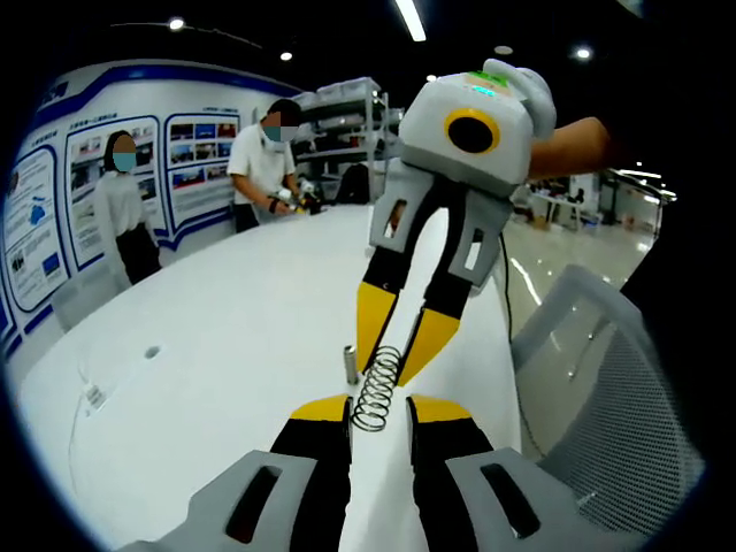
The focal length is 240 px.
- Could you estimate how far the spot at pixel <460, 365> is from the camera?
- about 0.311 m
- How much distance separates the camera from the spot at pixel <342, 369>?
- about 0.314 m
- Estimate how far from the lens the spot at pixel <496, 441> is.
- about 0.197 m
- Which has the larger distance to the camera, the spot at pixel <188, 167> or the spot at pixel <355, 437>?
- the spot at pixel <188, 167>
- Quick one: depth of the spot at pixel <385, 236>?
- about 0.134 m
- what is distance of the spot at pixel <435, 316> to the camera
- about 0.124 m
- How far from the spot at pixel <496, 441> is the spot at pixel <385, 236>?
- about 0.242 m
